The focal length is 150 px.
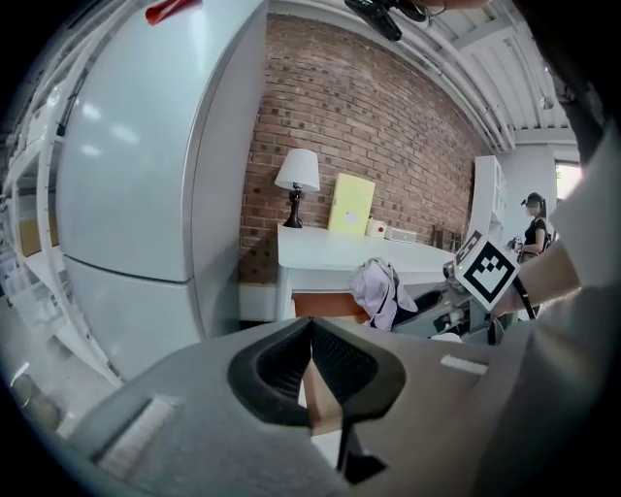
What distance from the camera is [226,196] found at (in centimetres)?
41.9

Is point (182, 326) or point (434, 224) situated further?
point (434, 224)

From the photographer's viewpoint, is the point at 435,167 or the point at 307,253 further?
the point at 435,167

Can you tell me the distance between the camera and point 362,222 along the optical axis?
0.829 m

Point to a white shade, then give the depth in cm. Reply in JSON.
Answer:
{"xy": [299, 175], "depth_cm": 56.9}

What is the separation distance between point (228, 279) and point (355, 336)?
1.983 ft

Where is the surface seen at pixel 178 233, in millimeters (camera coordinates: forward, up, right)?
(183, 22, -205)

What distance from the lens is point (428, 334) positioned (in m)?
0.144

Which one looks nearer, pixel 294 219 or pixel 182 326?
pixel 182 326

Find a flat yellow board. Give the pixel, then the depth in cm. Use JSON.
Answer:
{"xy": [354, 204], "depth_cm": 78.6}

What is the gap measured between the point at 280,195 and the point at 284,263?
0.609 m

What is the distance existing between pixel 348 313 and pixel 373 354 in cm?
44.0

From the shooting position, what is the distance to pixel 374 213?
91.6cm

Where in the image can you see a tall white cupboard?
[483,193]

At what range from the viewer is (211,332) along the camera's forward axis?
12.73 inches

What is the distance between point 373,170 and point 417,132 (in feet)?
2.035

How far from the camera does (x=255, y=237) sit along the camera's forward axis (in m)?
0.788

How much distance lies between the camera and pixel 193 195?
213mm

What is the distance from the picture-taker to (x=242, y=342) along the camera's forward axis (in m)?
0.069

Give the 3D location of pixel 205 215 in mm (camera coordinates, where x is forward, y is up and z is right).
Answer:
(282, 70, -232)
